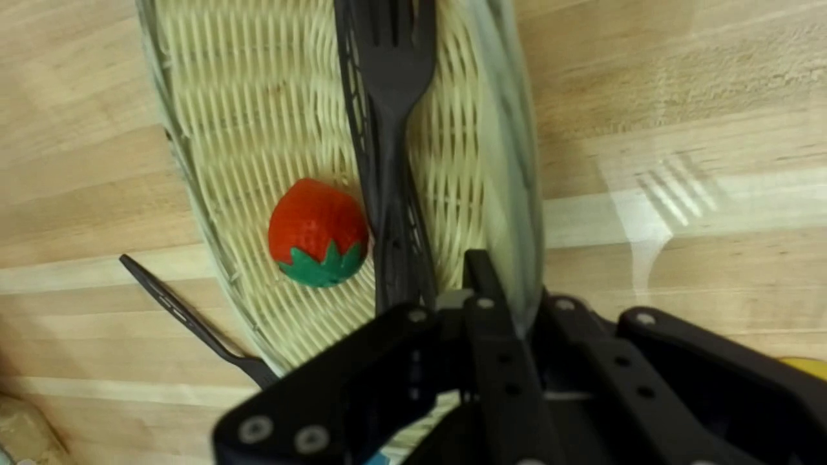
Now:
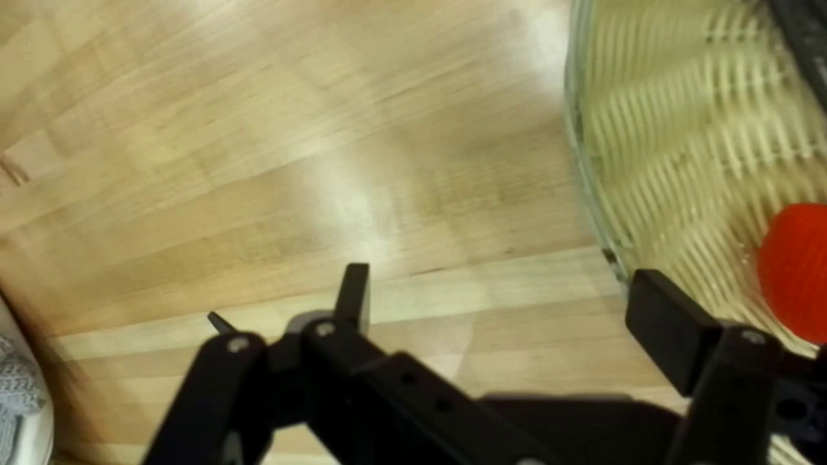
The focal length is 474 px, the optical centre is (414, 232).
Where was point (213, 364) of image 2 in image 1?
on the gripper
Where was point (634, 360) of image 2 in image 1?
hidden
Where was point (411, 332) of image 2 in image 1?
hidden
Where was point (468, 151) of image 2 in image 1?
hidden
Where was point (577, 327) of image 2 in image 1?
hidden
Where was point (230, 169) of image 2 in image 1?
[134, 117]
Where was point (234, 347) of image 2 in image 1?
on the gripper
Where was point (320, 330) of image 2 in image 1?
on the gripper
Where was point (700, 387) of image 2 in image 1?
on the gripper
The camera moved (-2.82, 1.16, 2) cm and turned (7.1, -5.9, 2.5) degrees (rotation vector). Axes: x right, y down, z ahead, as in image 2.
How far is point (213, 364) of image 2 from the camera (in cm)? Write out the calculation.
Match in image 1: it moves with the camera, so can't triangulate
Estimated depth ≈ 9.8 cm
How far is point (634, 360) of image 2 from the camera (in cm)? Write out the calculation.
Match in image 1: hidden, so can't triangulate
Estimated depth ≈ 22.6 cm
